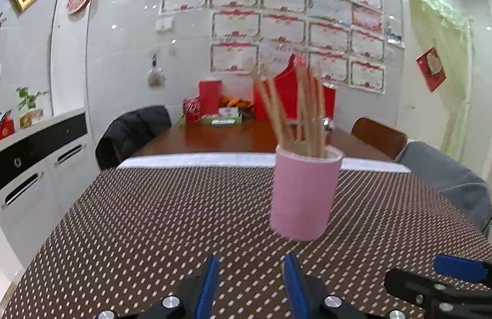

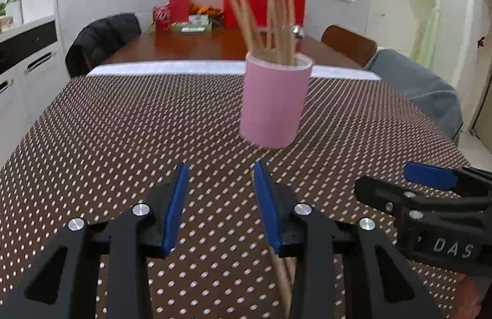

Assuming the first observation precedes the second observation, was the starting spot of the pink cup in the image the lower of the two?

yes

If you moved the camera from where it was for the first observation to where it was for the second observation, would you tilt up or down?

down

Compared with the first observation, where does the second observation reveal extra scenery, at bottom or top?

bottom

